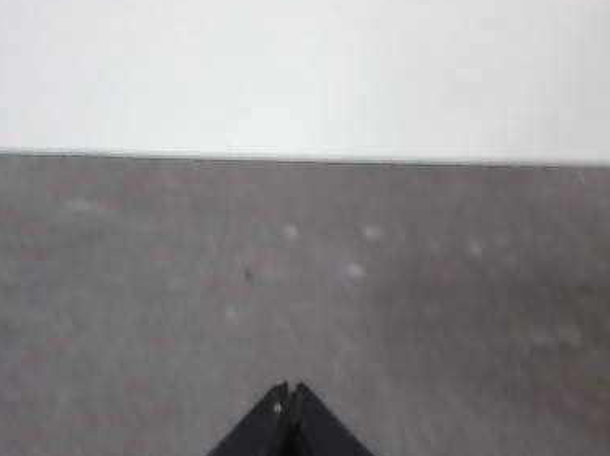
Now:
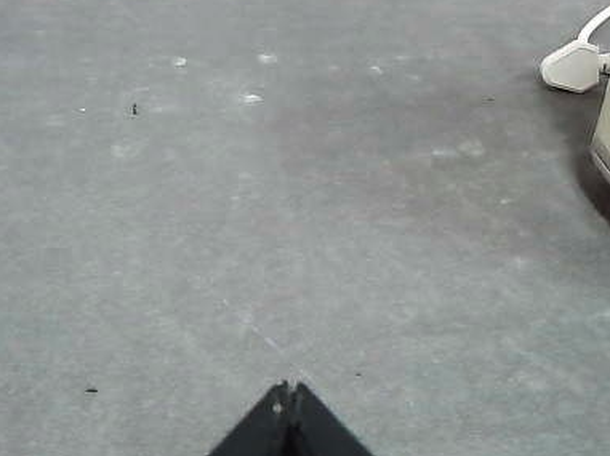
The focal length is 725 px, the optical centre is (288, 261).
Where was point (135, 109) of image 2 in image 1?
[249, 275]
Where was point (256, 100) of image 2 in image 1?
[361, 272]
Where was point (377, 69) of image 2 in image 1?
[476, 250]
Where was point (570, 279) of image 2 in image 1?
out of view
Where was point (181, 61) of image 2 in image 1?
[293, 232]
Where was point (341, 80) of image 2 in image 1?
[442, 259]
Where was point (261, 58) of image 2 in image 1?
[366, 233]
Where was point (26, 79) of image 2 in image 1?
[154, 241]
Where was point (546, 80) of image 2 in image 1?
out of view
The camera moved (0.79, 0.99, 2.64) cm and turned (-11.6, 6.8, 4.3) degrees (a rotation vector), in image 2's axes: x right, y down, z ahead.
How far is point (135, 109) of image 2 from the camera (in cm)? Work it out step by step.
Same point in image 1: (249, 275)
Lens distortion: small
Corrected for the turn = (249, 275) rotated by (11.6, -6.8, -4.3) degrees = (156, 132)
Parallax in y = 132 - 109 = 23 px
Pixels from centre = 132 - 261 = -129 px
Depth = (focal length × move down - pixels from centre × move ahead) / parallax = (725 × 0.99 - (-129) × 2.64) / 23 = (717.75 - (-340.56)) / 23 = 1058.31 / 23 = 46.0 cm
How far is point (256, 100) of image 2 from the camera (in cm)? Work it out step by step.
Same point in image 1: (361, 272)
Lens distortion: small
Corrected for the turn = (361, 272) rotated by (11.6, -6.8, -4.3) degrees = (270, 122)
Parallax in y = 122 - 100 = 22 px
Pixels from centre = 122 - 261 = -139 px
Depth = (focal length × move down - pixels from centre × move ahead) / parallax = (725 × 0.99 - (-139) × 2.64) / 22 = (717.75 - (-366.96)) / 22 = 1084.71 / 22 = 49.3 cm
